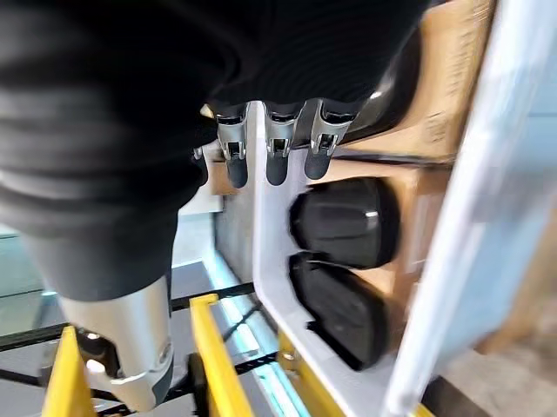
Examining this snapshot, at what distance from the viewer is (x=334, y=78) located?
8.1cm

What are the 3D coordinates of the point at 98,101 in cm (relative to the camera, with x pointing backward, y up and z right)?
(-4.3, 1.9, -2.6)

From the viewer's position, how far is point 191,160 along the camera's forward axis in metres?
0.06

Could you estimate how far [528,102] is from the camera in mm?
191

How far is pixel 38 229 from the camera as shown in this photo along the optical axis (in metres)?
0.05

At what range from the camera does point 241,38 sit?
0.183 ft

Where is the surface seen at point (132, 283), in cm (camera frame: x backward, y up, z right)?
(-6.7, -1.5, -3.2)

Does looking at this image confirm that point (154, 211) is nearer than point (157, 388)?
Yes

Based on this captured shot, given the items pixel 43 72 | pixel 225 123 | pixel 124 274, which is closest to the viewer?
pixel 43 72

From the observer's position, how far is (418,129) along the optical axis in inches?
11.99

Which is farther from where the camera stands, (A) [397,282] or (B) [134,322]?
(A) [397,282]

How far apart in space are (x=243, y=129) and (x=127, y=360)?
0.12 m

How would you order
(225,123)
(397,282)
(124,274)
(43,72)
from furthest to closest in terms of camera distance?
(397,282)
(225,123)
(124,274)
(43,72)

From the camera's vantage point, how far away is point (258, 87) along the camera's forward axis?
0.248 feet

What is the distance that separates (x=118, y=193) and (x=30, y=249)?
0.03 meters

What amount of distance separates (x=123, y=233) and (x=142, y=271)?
0.045 feet

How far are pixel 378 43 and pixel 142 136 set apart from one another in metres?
0.07

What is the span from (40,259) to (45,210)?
0.046 feet

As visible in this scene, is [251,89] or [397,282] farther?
[397,282]

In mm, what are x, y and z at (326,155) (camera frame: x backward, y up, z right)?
(-168, 41, 38)

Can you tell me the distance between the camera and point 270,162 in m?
0.18

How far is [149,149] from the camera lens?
50 millimetres
